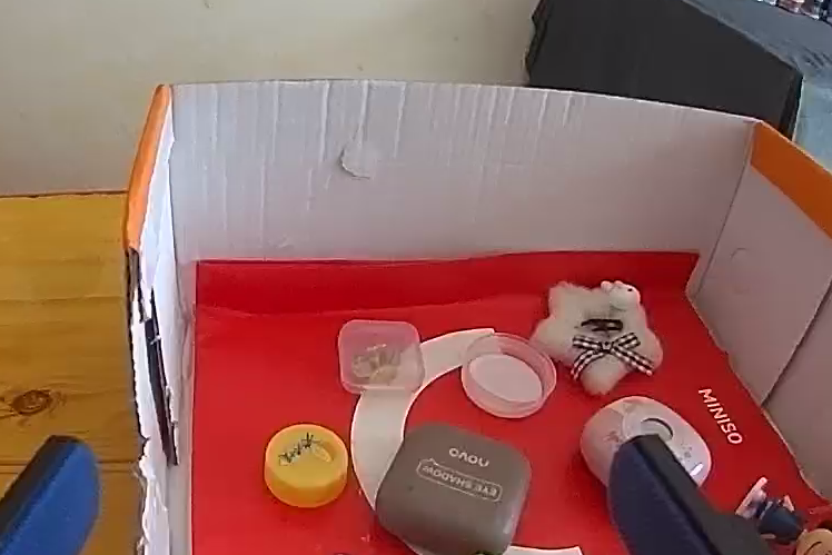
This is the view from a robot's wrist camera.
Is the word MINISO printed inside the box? Yes, on the right side.
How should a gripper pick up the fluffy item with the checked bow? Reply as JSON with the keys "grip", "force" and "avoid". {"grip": "close the jaws around the soft fluffy body", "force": "gentle", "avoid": "pulling on the bow or the small figure attached to it"}
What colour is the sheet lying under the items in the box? The sheet is mostly red.
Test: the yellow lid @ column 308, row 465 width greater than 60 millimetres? no
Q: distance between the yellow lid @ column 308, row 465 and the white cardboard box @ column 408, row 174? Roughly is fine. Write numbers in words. one hundred twenty-seven millimetres
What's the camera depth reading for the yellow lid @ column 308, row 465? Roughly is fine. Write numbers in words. two hundred twenty-six millimetres
